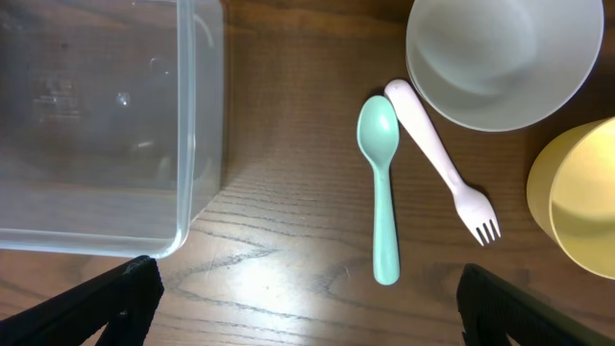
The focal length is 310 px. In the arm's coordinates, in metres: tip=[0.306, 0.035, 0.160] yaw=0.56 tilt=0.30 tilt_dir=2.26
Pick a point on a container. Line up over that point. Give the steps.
Container: pixel (111, 62)
Where the gripper would land: (314, 187)
Gap right in the picture ≈ -0.170 m
Gap up in the picture ≈ 0.104 m
Picture right, in the arm's axes = (cos(yaw), sin(yaw)) = (cos(0.56), sin(0.56)) = (0.847, 0.531)
Picture up, in the arm's axes = (-sin(yaw), cos(yaw)) = (-0.531, 0.847)
Move = gap right · picture right + gap up · picture up = -0.170 · (0.847, 0.531) + 0.104 · (-0.531, 0.847) = (-0.199, -0.002) m
New position = tip + move = (0.306, 0.035) + (-0.199, -0.002) = (0.107, 0.033) m
Length of the move = √((-0.199)² + (-0.002)²) = 0.199 m
Lined up before moving (within 0.02 m)? 0.199 ≥ 0.02, so no
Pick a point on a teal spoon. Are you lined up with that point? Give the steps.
Teal spoon: pixel (377, 128)
Where the gripper would land: (314, 187)
Gap right in the picture ≈ 0.050 m
Gap up in the picture ≈ 0.050 m
Picture right, in the arm's axes = (cos(yaw), sin(yaw)) = (cos(0.56), sin(0.56)) = (0.847, 0.531)
Picture up, in the arm's axes = (-sin(yaw), cos(yaw)) = (-0.531, 0.847)
Move = gap right · picture right + gap up · picture up = 0.050 · (0.847, 0.531) + 0.050 · (-0.531, 0.847) = (0.016, 0.069) m
New position = tip + move = (0.306, 0.035) + (0.016, 0.069) = (0.322, 0.104) m
Length of the move = √(0.016² + 0.069²) = 0.071 m
Lined up (within 0.02 m)? 0.071 ≥ 0.02, so no
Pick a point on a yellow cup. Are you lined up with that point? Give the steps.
Yellow cup: pixel (571, 179)
Where the gripper would land: (314, 187)
Gap right in the picture ≈ 0.208 m
Gap up in the picture ≈ 0.010 m
Picture right, in the arm's axes = (cos(yaw), sin(yaw)) = (cos(0.56), sin(0.56)) = (0.847, 0.531)
Picture up, in the arm's axes = (-sin(yaw), cos(yaw)) = (-0.531, 0.847)
Move = gap right · picture right + gap up · picture up = 0.208 · (0.847, 0.531) + 0.010 · (-0.531, 0.847) = (0.171, 0.119) m
New position = tip + move = (0.306, 0.035) + (0.171, 0.119) = (0.477, 0.154) m
Length of the move = √(0.171² + 0.119²) = 0.208 m
Lined up (within 0.02 m)? 0.208 ≥ 0.02, so no
